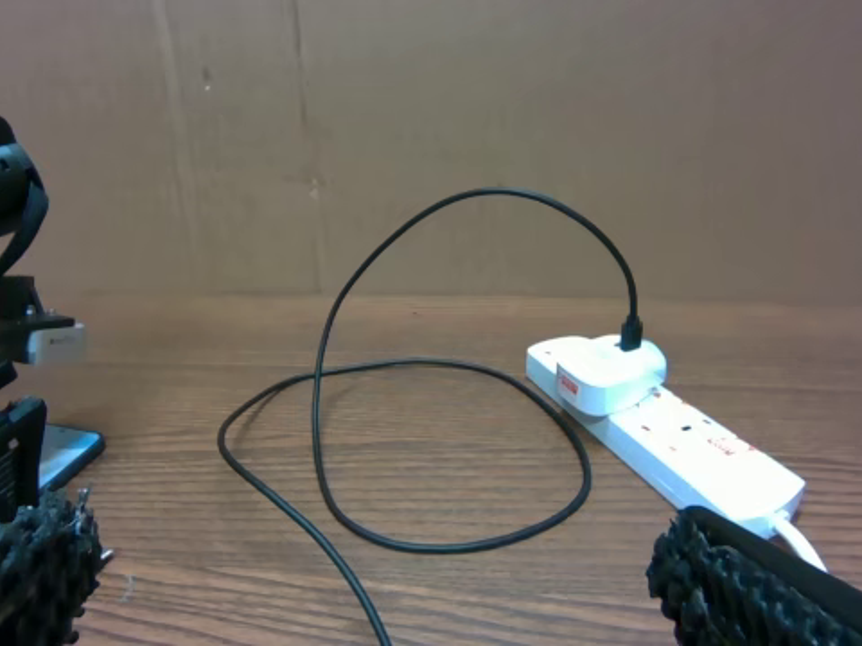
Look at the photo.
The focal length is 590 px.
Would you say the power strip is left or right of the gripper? Right
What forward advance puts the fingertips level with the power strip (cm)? 19.3 cm
